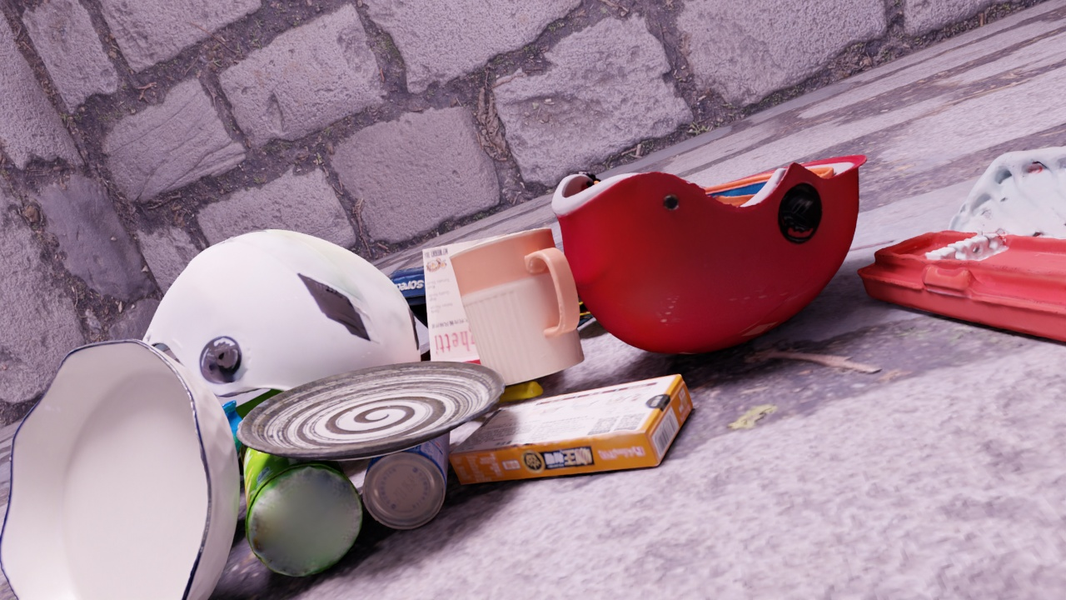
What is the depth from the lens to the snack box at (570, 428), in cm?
50.9
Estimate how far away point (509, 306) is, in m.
0.536
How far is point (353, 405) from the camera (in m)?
0.509
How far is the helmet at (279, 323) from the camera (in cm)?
71.9
